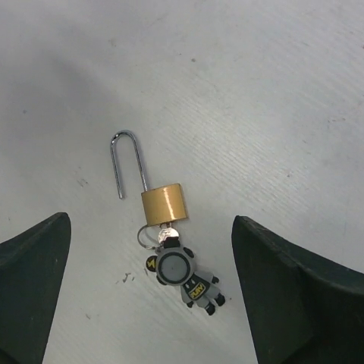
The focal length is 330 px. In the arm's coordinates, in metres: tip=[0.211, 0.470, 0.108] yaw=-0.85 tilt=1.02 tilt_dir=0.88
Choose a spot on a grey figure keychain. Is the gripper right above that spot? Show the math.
Grey figure keychain: pixel (183, 273)
Where the gripper would land: (186, 223)
Gap right in the picture ≈ 0.000 m
Gap up in the picture ≈ -0.033 m
Picture right, in the arm's axes = (cos(yaw), sin(yaw)) = (cos(-0.85), sin(-0.85)) = (0.660, -0.751)
Picture up, in the arm's axes = (-sin(yaw), cos(yaw)) = (0.751, 0.660)
Move = gap right × picture right + gap up × picture up = 0.000 × (0.660, -0.751) + (-0.033) × (0.751, 0.660) = (-0.025, -0.022) m
Target = tip + move = (0.211, 0.470) + (-0.025, -0.022) = (0.186, 0.448) m
Distance to move = √((-0.025)² + (-0.022)²) = 0.033 m
Lined up (within 0.02 m)? 0.033 ≥ 0.02, so no
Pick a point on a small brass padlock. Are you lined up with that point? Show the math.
Small brass padlock: pixel (165, 203)
Where the gripper would land: (186, 223)
Gap right in the picture ≈ -0.013 m
Gap up in the picture ≈ 0.014 m
Picture right, in the arm's axes = (cos(yaw), sin(yaw)) = (cos(-0.85), sin(-0.85)) = (0.660, -0.751)
Picture up, in the arm's axes = (-sin(yaw), cos(yaw)) = (0.751, 0.660)
Move = gap right × picture right + gap up × picture up = -0.013 × (0.660, -0.751) + 0.014 × (0.751, 0.660) = (0.002, 0.019) m
Target = tip + move = (0.211, 0.470) + (0.002, 0.019) = (0.213, 0.489) m
Distance to move = √(0.002² + 0.019²) = 0.019 m
Lined up (within 0.02 m)? 0.019 < 0.02, so yes
